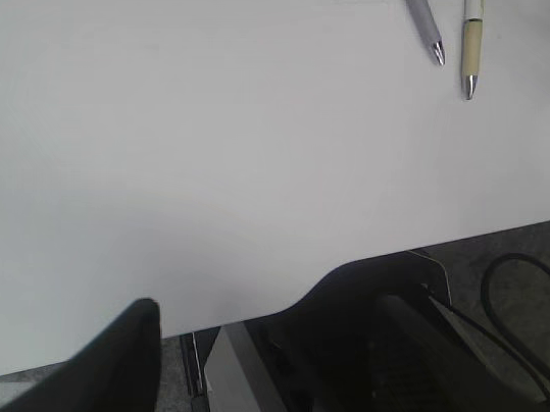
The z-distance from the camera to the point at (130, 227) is 12.6 inches.
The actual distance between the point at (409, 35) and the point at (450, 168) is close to 3.9 inches.
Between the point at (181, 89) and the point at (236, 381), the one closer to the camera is the point at (181, 89).
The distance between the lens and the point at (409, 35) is 14.0 inches.
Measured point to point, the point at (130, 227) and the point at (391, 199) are 7.1 inches apart.
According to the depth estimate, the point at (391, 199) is 14.1 inches from the camera.
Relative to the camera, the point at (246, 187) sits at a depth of 13.2 inches.
